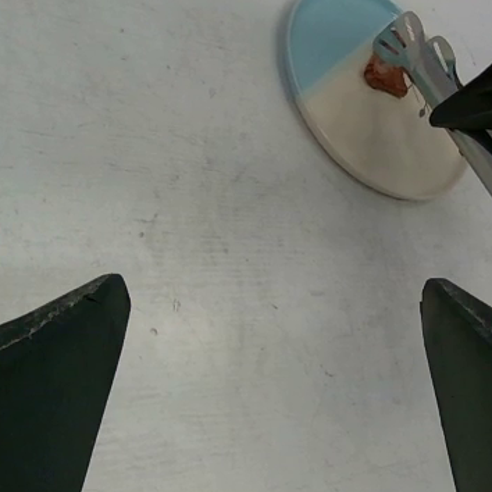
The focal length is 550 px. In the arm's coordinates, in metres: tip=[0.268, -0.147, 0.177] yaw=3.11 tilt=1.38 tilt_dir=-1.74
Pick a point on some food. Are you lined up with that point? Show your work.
Food: at (382, 77)
Spot straight below the gripper: (91, 378)
Error right in the image ~ 0.192 m
Error up in the image ~ 0.266 m
Image right, in the arm's axes = (cos(yaw), sin(yaw)) = (cos(3.11), sin(3.11)) = (-1.000, 0.032)
Image up, in the arm's axes = (-sin(yaw), cos(yaw)) = (-0.032, -1.000)
Move = error right * image right + error up * image up = 0.192 * (-1.000, 0.032) + 0.266 * (-0.032, -1.000) = (-0.201, -0.260) m
Target = tip + move = (0.268, -0.147) + (-0.201, -0.260) = (0.067, -0.407) m
Distance to move = sqrt((-0.201)**2 + (-0.260)**2) = 0.329 m
Lined up (within 0.02 m)? 0.329 >= 0.02, so no
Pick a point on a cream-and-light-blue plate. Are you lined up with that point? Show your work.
Cream-and-light-blue plate: at (374, 132)
Spot straight below the gripper: (91, 378)
Error right in the image ~ 0.189 m
Error up in the image ~ 0.216 m
Image right, in the arm's axes = (cos(yaw), sin(yaw)) = (cos(3.11), sin(3.11)) = (-1.000, 0.032)
Image up, in the arm's axes = (-sin(yaw), cos(yaw)) = (-0.032, -1.000)
Move = error right * image right + error up * image up = 0.189 * (-1.000, 0.032) + 0.216 * (-0.032, -1.000) = (-0.196, -0.210) m
Target = tip + move = (0.268, -0.147) + (-0.196, -0.210) = (0.072, -0.357) m
Distance to move = sqrt((-0.196)**2 + (-0.210)**2) = 0.287 m
Lined up (within 0.02 m)? 0.287 >= 0.02, so no
